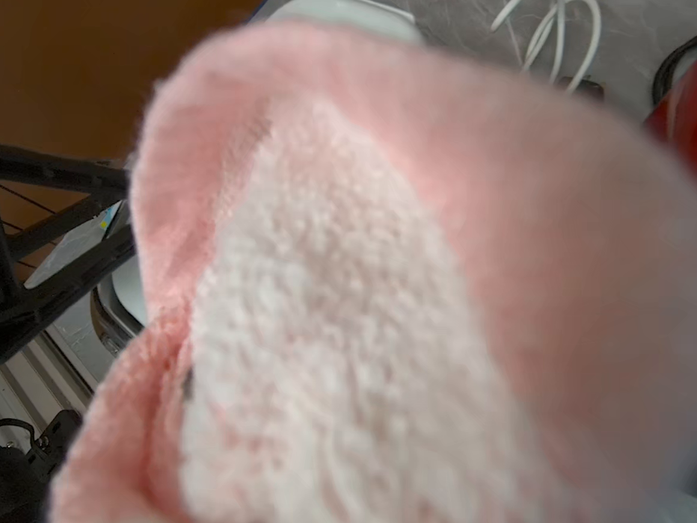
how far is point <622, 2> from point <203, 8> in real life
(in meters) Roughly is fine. ~0.52 meters
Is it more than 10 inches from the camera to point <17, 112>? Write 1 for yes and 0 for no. 1
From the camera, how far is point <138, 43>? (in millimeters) ~511 millimeters
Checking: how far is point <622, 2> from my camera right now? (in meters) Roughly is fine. ~0.43 meters
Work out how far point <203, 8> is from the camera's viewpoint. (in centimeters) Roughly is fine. ~55 centimeters
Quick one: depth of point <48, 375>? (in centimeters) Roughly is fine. ~46 centimeters
